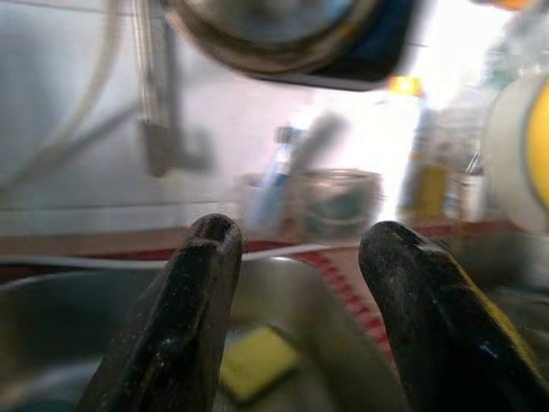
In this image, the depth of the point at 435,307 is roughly 6.5 cm.
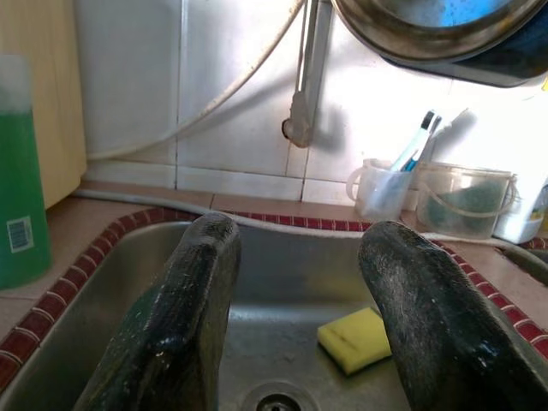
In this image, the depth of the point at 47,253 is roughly 28.8 cm.
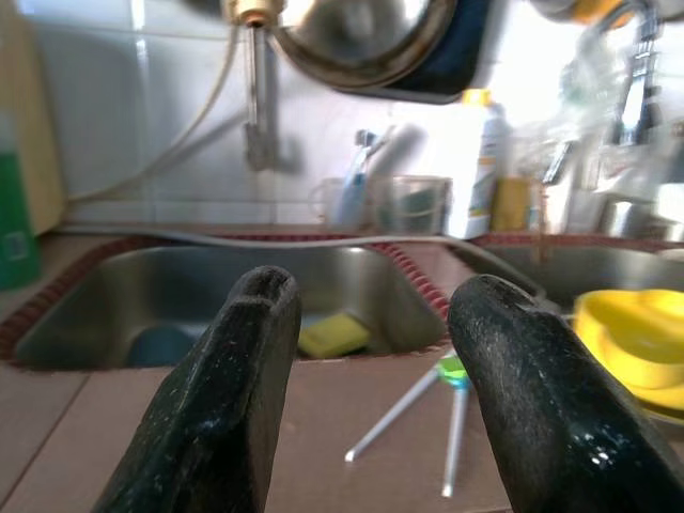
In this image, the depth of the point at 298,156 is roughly 68.9 cm.
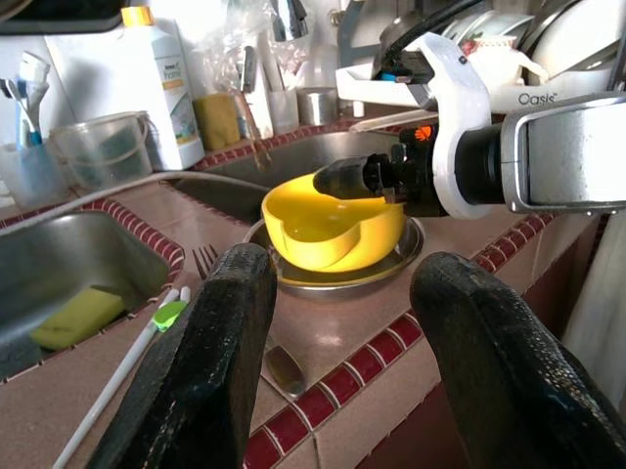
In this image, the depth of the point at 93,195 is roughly 53.5 cm.
